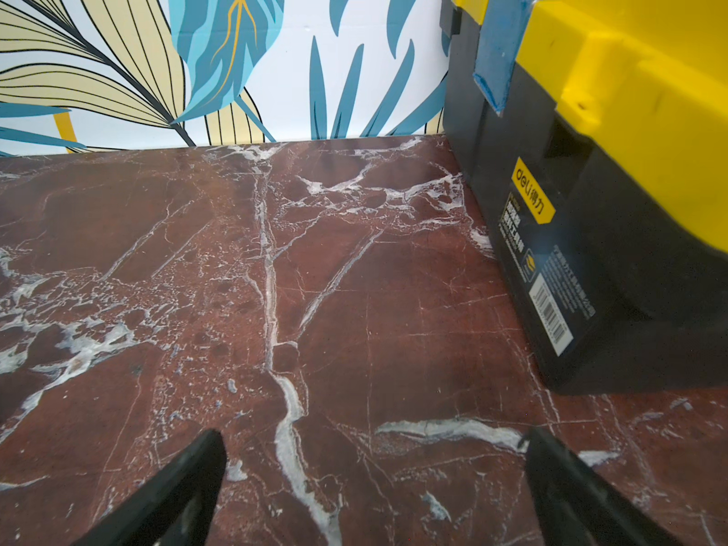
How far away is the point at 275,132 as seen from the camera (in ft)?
1.391

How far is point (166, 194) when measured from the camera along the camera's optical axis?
1.085 feet

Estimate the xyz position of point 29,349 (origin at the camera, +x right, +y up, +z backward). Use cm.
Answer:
(-23.5, -5.0, -22.2)

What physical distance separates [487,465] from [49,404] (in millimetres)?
266

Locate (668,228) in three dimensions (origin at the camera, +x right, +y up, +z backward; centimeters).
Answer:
(9.2, 1.3, -9.0)

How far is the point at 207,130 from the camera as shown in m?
0.419

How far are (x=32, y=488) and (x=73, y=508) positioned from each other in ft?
0.094

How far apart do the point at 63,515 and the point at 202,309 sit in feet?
0.396

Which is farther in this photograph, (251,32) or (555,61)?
(251,32)

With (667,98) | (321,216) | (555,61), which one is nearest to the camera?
(667,98)

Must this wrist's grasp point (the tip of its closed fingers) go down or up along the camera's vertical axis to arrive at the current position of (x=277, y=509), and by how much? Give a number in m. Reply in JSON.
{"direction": "down", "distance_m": 0.062}

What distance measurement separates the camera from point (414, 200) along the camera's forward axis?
0.307 meters

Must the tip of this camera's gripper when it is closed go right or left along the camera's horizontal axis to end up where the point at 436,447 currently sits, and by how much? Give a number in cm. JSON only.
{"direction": "right", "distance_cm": 3.8}

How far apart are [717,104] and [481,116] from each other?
0.609 ft

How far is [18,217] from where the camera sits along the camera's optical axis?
0.317 meters

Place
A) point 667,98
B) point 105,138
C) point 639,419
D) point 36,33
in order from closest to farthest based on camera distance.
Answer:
point 667,98
point 639,419
point 36,33
point 105,138

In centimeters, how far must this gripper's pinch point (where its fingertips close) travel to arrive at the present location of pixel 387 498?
8.6

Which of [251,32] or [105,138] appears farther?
[105,138]

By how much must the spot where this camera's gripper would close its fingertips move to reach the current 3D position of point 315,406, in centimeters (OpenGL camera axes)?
(-3.2, -2.6, -9.2)

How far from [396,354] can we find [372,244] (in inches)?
3.97

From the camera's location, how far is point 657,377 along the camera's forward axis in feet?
0.529

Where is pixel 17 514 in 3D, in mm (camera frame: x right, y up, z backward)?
(-177, -115, -163)

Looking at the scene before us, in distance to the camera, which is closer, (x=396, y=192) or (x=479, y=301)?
(x=479, y=301)

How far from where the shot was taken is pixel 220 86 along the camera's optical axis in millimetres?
382

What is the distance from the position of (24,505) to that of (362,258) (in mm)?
235

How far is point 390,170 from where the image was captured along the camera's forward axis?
1.124 feet

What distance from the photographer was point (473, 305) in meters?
0.228
